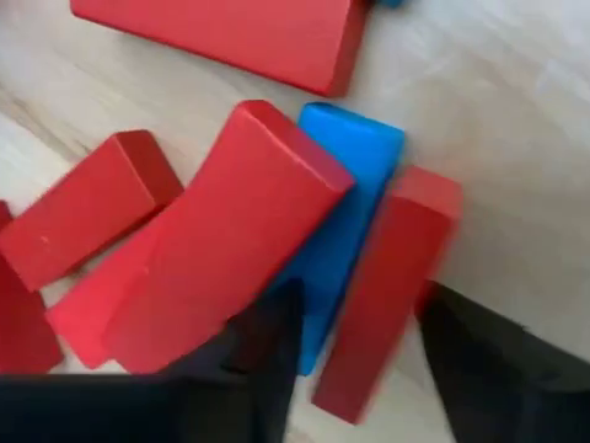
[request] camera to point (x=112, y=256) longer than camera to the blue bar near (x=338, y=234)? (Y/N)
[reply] Y
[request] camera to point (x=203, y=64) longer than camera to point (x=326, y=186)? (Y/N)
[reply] Y
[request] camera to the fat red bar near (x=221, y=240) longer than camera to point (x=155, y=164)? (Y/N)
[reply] N
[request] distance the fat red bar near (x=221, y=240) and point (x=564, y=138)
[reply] 8.3 centimetres
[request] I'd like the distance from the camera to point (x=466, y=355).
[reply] 7.6 centimetres
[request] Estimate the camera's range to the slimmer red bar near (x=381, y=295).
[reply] 8.4 centimetres
